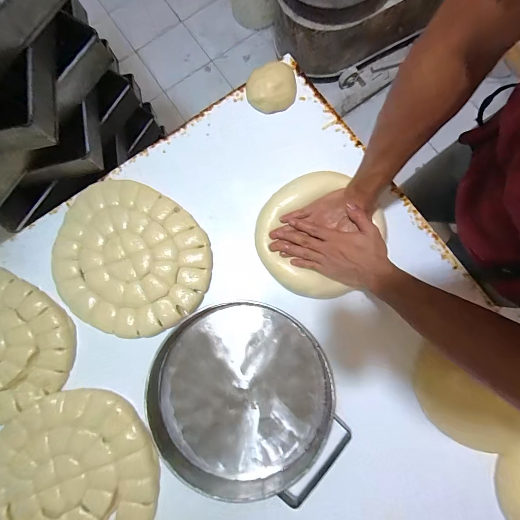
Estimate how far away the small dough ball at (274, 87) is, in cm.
62.1
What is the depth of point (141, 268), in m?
0.573
